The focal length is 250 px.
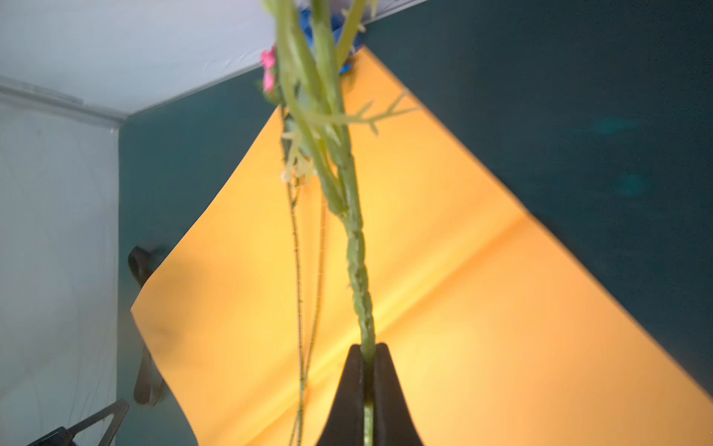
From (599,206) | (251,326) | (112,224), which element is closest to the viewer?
(599,206)

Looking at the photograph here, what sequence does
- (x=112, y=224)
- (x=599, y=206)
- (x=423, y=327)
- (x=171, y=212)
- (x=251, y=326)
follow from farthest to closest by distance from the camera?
(x=112, y=224) > (x=171, y=212) > (x=251, y=326) > (x=423, y=327) > (x=599, y=206)

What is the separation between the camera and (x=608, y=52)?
0.19m

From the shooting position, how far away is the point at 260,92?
36.1 centimetres

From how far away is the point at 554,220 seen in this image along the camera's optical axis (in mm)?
197

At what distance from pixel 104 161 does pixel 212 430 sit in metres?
0.57

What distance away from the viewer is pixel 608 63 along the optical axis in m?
0.18

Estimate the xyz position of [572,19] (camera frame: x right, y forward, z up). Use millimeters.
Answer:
(169, 199, 148)

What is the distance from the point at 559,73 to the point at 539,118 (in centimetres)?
3.5

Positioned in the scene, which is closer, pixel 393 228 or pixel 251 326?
pixel 393 228

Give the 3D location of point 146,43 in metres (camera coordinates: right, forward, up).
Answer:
(-0.300, 0.349, 0.228)

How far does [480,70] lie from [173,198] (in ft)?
1.69

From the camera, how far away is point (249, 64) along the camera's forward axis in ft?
1.24

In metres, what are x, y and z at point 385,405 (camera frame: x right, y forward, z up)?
(0.006, 0.061, -0.043)

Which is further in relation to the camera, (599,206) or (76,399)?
(76,399)

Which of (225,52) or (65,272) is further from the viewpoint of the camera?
(65,272)

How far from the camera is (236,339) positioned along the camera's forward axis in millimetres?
365

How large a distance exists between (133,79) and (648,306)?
2.277 feet

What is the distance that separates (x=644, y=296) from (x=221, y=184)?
48.1 cm

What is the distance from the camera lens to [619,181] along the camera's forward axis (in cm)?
18.1

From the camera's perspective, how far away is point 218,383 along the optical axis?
38.0 cm

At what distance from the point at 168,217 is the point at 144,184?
0.386 ft

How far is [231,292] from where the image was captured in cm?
37.3
